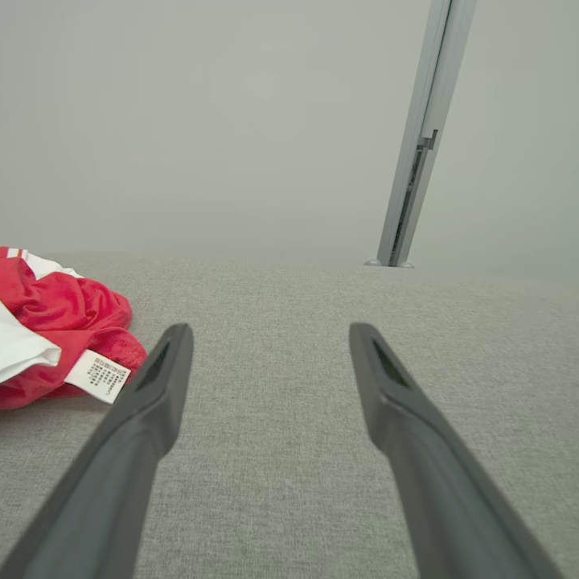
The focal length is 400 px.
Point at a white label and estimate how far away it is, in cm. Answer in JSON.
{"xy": [99, 376], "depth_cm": 24.3}
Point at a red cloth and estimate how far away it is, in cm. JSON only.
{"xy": [63, 306], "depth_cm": 30.2}
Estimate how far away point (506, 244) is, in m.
0.818
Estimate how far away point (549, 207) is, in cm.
77.8
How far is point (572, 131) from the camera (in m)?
0.709
